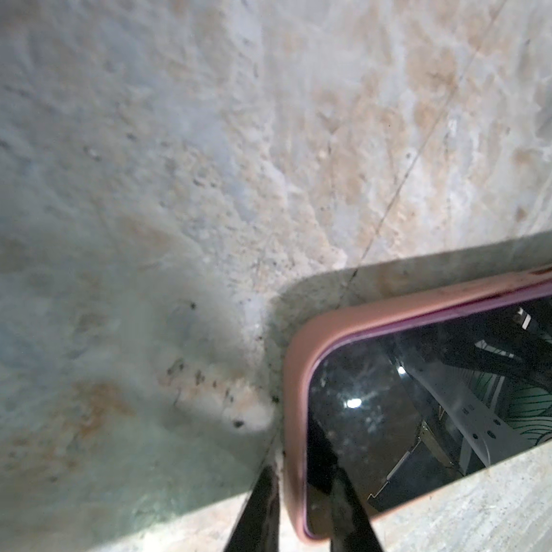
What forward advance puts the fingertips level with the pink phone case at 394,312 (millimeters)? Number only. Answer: 12
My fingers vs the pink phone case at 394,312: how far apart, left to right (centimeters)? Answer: 2.6 right
